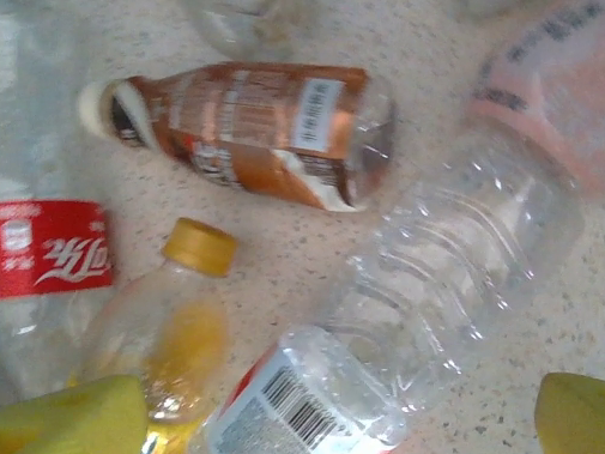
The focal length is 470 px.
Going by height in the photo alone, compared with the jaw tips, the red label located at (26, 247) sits higher.
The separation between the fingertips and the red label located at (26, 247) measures 19 cm.
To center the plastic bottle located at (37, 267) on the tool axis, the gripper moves 14 cm to the left and 4 cm down.
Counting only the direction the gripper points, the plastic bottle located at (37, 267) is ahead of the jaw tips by 12 cm.
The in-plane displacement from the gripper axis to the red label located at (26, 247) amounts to 14 cm to the left and 3 cm down.
